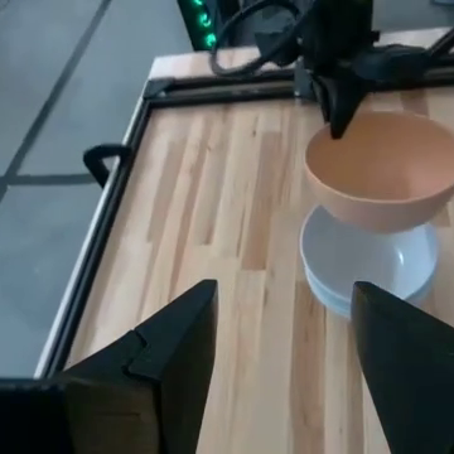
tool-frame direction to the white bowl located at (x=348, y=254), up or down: down
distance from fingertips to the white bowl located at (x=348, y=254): 405 millimetres
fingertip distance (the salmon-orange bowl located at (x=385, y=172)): 352 millimetres
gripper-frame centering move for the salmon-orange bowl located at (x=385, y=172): right: 125 millimetres and down: 33 millimetres
